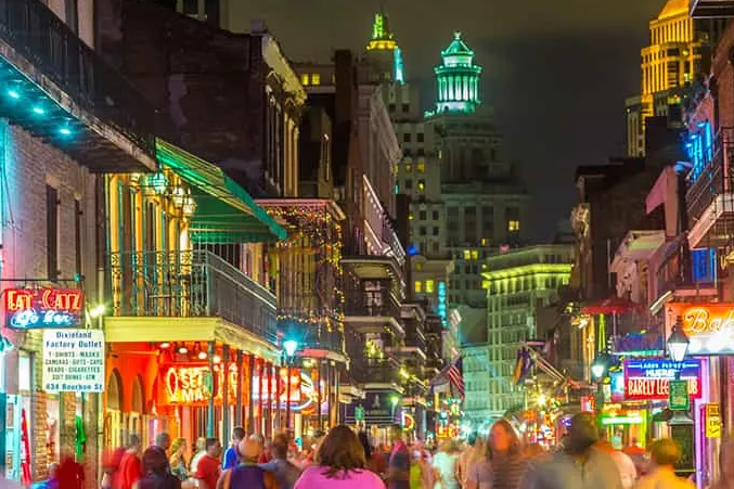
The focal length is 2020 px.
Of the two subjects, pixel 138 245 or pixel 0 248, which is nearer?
pixel 0 248

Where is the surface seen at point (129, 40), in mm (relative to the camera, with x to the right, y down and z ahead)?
(-6163, -5289, 52573)

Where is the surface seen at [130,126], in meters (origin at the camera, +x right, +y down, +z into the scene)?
(-3.61, -1.81, 30.95)

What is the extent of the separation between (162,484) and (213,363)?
11.3 metres

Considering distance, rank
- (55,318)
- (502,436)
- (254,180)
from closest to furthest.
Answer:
(502,436)
(55,318)
(254,180)

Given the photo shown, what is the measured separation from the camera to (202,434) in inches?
1745

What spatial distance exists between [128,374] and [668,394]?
12201 mm

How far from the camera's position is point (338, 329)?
61705 millimetres

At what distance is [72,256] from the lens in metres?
31.3

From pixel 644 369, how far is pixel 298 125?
23.9 m

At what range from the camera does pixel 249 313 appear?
39.3 meters

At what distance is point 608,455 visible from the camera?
12.0 m

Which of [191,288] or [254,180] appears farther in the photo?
[254,180]

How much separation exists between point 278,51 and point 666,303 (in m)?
14.7

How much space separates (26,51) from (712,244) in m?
17.0

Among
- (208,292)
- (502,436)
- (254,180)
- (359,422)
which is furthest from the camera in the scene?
(359,422)

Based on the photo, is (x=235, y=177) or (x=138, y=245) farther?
(x=235, y=177)

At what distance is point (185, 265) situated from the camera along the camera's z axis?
33414mm

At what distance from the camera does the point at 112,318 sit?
32.8 meters

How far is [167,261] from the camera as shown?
37784 mm

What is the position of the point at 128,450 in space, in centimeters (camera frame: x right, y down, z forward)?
(-315, 272, 2666)

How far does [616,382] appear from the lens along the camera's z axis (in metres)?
53.4

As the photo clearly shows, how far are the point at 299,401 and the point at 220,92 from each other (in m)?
8.79
